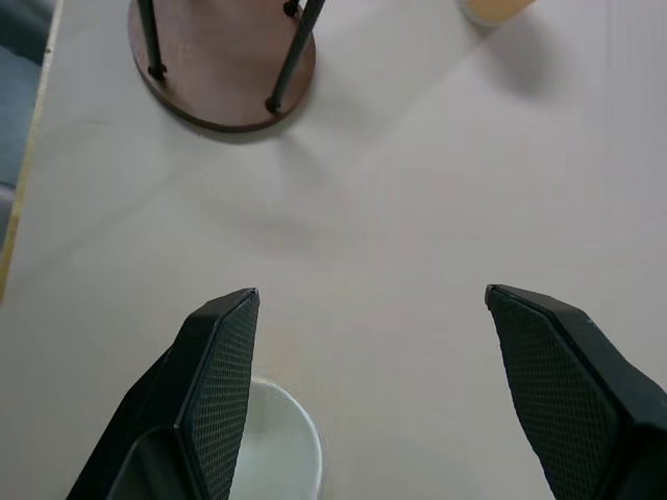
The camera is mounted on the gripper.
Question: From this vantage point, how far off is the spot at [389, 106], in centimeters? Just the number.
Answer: 27.9

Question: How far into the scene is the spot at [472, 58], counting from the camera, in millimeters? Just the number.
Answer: 307

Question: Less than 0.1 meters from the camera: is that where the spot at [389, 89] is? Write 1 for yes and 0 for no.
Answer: 0

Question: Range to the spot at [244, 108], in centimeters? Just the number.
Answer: 24.1

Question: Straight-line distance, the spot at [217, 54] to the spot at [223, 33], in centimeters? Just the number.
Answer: 1.4

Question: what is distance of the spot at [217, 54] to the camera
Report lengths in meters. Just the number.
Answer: 0.239

